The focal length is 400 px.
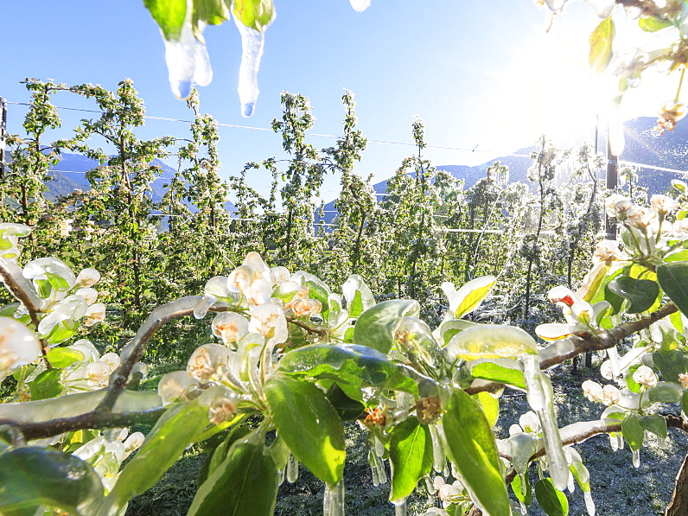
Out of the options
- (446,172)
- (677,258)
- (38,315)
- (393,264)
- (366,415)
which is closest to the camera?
(366,415)

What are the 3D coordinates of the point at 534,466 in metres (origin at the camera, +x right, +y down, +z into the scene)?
(1.37, 1.49, 2.81)

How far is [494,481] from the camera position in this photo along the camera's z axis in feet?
0.69

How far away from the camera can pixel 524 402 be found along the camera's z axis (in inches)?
149

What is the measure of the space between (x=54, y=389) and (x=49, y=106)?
3.51 meters

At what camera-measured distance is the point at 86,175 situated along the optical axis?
359 cm

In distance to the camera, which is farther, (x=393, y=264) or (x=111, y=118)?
(x=393, y=264)

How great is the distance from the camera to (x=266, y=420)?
0.24 m

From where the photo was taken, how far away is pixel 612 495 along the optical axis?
2510mm

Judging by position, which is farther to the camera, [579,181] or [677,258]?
[579,181]

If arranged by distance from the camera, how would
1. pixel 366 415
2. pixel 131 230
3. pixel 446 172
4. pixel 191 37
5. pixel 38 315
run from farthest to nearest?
pixel 446 172
pixel 131 230
pixel 38 315
pixel 366 415
pixel 191 37

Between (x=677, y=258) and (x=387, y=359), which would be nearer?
(x=387, y=359)

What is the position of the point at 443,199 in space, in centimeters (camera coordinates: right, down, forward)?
(213, -124, 830)

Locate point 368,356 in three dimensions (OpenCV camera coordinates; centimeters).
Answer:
(1, 5, 22)

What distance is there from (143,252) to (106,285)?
26.0 inches

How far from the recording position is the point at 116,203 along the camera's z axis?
3.67m

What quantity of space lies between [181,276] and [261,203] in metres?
1.22

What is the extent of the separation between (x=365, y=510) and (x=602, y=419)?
249 centimetres

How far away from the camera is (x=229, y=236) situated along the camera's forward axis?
4.81 metres

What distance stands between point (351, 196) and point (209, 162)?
1.77 meters

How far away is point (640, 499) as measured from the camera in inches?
96.1

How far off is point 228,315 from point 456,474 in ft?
0.58

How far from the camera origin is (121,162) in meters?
3.90
